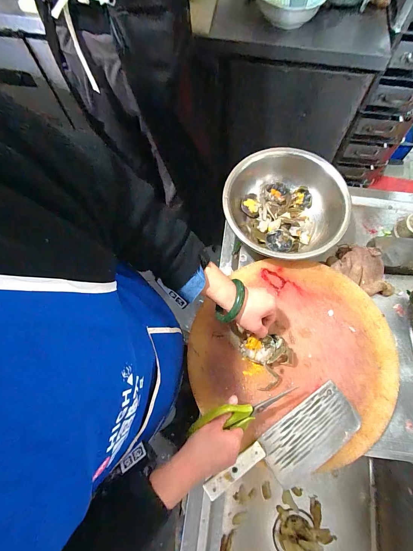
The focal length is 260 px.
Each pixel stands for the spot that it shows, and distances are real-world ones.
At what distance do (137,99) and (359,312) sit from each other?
2.536 ft

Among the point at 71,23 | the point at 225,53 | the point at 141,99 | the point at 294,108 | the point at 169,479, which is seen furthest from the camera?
the point at 294,108

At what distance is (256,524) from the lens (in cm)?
61.5

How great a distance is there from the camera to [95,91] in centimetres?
75.5

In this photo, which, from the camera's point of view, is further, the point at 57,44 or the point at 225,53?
the point at 225,53

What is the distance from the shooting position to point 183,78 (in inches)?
27.93

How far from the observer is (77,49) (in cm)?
66.9

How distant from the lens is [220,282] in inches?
15.87

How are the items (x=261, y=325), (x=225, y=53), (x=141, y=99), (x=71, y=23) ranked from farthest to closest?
(x=225, y=53), (x=141, y=99), (x=71, y=23), (x=261, y=325)

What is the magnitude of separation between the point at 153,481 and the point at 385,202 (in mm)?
784

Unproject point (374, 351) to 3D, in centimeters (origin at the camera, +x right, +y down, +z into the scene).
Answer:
(34.2, 15.6, 49.3)

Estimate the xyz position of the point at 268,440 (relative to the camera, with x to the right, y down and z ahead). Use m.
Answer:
(0.112, 0.297, 0.434)

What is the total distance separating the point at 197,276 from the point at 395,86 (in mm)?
1258

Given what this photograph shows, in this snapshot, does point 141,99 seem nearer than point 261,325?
No

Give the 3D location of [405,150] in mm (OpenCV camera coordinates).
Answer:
(1509, -925, 1983)

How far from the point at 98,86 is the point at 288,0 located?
2.044ft

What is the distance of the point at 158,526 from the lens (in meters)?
0.98

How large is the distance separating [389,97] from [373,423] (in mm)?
1263

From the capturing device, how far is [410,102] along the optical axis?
109.7 cm

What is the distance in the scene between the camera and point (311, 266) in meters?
0.57

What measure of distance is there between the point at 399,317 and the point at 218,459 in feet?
1.63

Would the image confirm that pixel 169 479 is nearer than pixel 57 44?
Yes

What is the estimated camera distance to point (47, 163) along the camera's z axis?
9.11 inches
